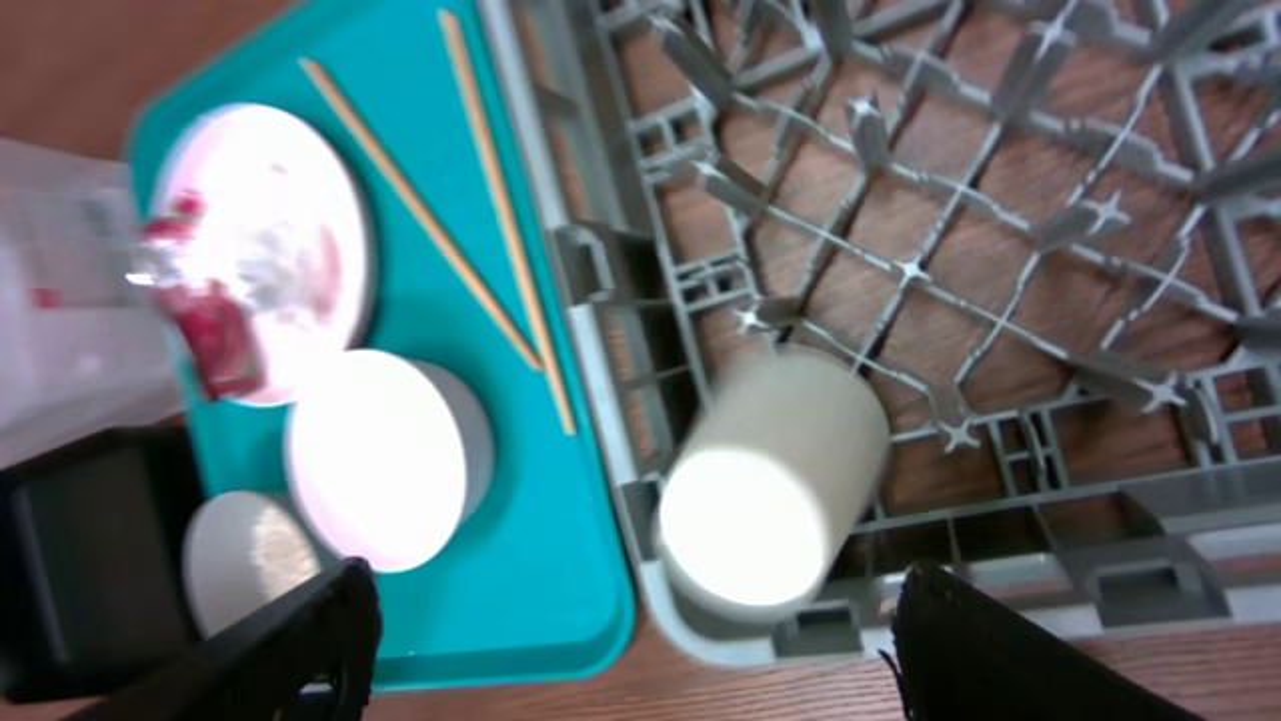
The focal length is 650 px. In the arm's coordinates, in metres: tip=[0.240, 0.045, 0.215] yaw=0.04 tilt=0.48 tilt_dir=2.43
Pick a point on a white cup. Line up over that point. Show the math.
White cup: at (775, 473)
Spot straight below the gripper: (777, 426)
Error right in the picture ≈ 0.003 m
Error up in the picture ≈ -0.011 m
Picture right, in the arm's axes = (cos(yaw), sin(yaw)) = (cos(0.04), sin(0.04)) = (0.999, 0.040)
Picture up, in the arm's axes = (-sin(yaw), cos(yaw)) = (-0.040, 0.999)
Move = error right × picture right + error up × picture up = 0.003 × (0.999, 0.040) + (-0.011) × (-0.040, 0.999) = (0.003, -0.011) m
New position = tip + move = (0.240, 0.045) + (0.003, -0.011) = (0.243, 0.034) m
Length of the move = √(0.003² + (-0.011)²) = 0.011 m
Already lined up (within 0.02 m)? 0.011 < 0.02, so yes
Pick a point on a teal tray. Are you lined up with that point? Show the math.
Teal tray: at (513, 611)
Spot straight below the gripper: (777, 426)
Error right in the picture ≈ -0.163 m
Error up in the picture ≈ -0.142 m
Picture right, in the arm's axes = (cos(yaw), sin(yaw)) = (cos(0.04), sin(0.04)) = (0.999, 0.040)
Picture up, in the arm's axes = (-sin(yaw), cos(yaw)) = (-0.040, 0.999)
Move = error right × picture right + error up × picture up = -0.163 × (0.999, 0.040) + (-0.142) × (-0.040, 0.999) = (-0.157, -0.148) m
New position = tip + move = (0.240, 0.045) + (-0.157, -0.148) = (0.083, -0.103) m
Length of the move = √((-0.157)² + (-0.148)²) = 0.216 m
Lined up (within 0.02 m)? 0.216 ≥ 0.02, so no
